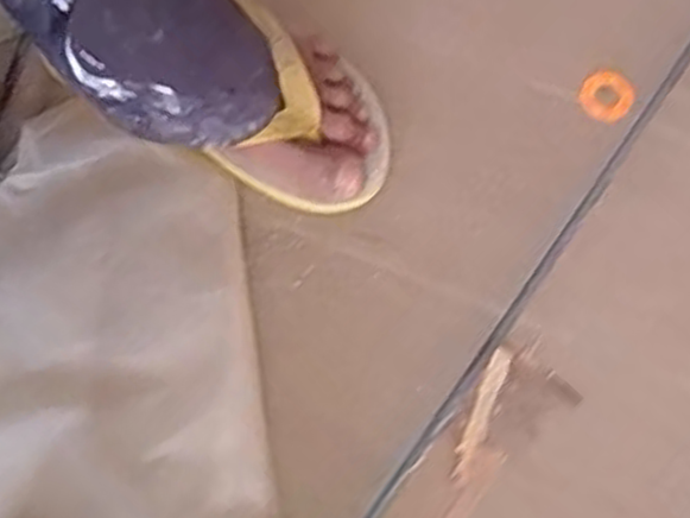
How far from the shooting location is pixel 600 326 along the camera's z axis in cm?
50.7

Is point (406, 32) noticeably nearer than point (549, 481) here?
No

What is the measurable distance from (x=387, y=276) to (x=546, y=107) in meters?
0.151

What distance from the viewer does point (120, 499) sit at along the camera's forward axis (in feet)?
1.465

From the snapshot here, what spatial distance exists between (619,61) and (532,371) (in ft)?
0.683

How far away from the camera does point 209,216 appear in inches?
19.70

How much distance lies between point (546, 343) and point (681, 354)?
7.6 centimetres

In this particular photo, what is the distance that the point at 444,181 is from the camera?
535 millimetres

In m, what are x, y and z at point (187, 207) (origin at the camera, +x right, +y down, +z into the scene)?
(-0.090, -0.029, 0.499)

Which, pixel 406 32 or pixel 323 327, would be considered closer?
pixel 323 327

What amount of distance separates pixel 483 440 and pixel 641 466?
87 mm

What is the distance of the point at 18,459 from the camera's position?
1.532ft

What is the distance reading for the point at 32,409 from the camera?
1.555ft

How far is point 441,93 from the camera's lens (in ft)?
1.822

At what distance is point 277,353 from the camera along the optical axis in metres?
0.505

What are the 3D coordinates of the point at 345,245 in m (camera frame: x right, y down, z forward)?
(0.000, -0.008, 0.520)

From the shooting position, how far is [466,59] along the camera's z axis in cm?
56.2

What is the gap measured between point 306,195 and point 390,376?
11.5cm

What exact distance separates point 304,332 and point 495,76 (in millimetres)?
205

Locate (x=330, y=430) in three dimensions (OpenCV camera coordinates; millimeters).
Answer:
(-8, 96, 492)

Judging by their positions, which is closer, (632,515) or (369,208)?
(632,515)
